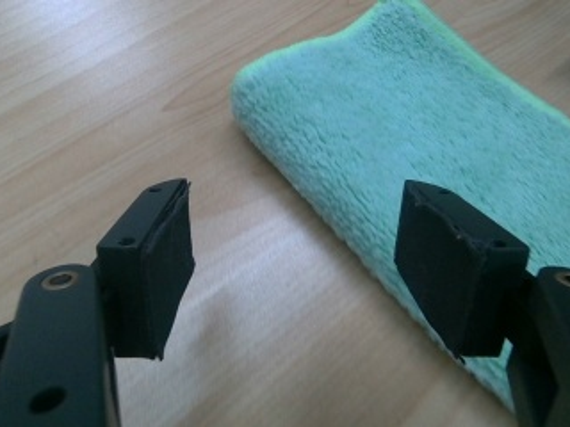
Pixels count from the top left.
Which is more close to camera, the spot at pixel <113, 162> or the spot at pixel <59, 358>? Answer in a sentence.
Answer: In the comparison between the spot at pixel <113, 162> and the spot at pixel <59, 358>, the closer to the camera is the spot at pixel <59, 358>.
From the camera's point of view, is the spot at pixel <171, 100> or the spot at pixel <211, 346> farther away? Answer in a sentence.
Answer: In terms of distance to the camera, between the spot at pixel <211, 346> and the spot at pixel <171, 100> the larger belongs to the spot at pixel <171, 100>.
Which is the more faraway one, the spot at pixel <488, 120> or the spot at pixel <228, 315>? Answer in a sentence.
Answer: As for the spot at pixel <488, 120> and the spot at pixel <228, 315>, the farther away is the spot at pixel <488, 120>.
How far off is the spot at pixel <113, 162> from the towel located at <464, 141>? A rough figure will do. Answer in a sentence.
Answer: Taking depth into account, the towel located at <464, 141> and the spot at pixel <113, 162> are 16 centimetres apart.
